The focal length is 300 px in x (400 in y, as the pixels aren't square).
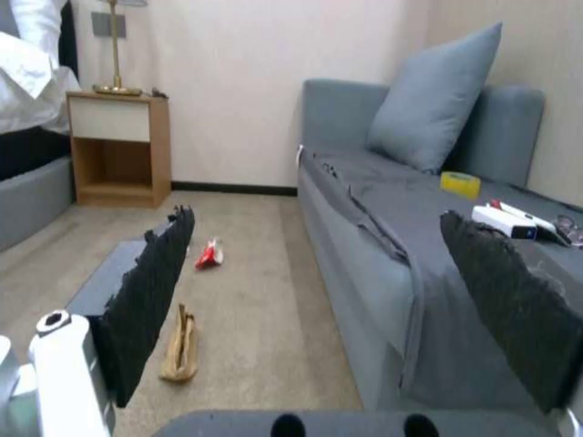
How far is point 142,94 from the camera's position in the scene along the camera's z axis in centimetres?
162.7

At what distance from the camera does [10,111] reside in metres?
1.138

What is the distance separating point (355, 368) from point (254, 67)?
1.534 m

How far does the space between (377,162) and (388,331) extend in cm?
85.3

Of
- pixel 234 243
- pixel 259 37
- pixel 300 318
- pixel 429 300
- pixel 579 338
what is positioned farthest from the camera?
pixel 259 37

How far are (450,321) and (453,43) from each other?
1123mm

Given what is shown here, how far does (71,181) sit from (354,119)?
1580 mm

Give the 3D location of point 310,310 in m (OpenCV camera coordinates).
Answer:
(0.063, 0.231, 0.984)

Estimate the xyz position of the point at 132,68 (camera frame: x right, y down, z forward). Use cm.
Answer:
(-95.8, -67.9, 176.0)

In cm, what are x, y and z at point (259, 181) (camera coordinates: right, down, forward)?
(-21.7, -18.6, 199.2)

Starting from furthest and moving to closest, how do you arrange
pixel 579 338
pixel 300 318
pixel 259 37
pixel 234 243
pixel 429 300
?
pixel 259 37, pixel 234 243, pixel 300 318, pixel 429 300, pixel 579 338

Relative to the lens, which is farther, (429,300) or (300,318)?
(300,318)

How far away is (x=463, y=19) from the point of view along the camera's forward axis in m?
1.566

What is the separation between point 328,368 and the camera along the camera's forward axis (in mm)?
778

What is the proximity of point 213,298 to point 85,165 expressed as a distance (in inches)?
44.30

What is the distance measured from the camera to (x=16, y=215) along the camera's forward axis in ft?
3.767

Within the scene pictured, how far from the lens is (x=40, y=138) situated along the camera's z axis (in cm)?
133.1

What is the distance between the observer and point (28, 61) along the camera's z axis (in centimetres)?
116.6

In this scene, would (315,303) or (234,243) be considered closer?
(315,303)

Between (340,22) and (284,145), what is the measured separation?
0.670 m

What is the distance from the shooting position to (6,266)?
3.388ft

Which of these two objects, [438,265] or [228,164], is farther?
[228,164]

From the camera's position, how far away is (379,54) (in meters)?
1.887
